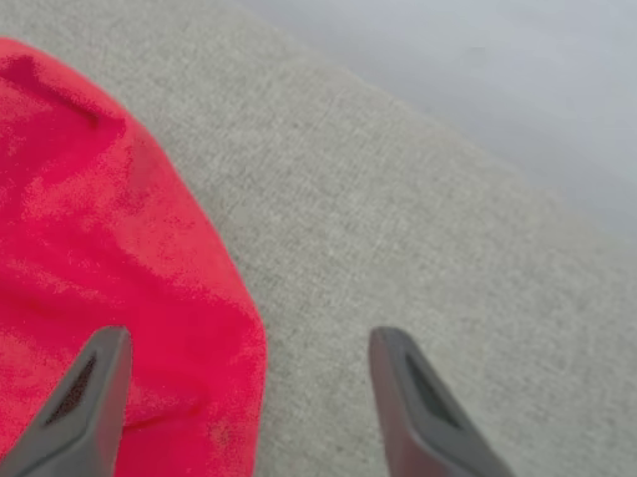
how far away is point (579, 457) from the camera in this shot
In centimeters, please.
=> 17.7 cm.
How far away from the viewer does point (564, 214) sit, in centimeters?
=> 23.7 cm.
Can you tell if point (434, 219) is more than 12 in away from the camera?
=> No.
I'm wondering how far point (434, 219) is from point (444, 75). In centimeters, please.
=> 23.5 cm.
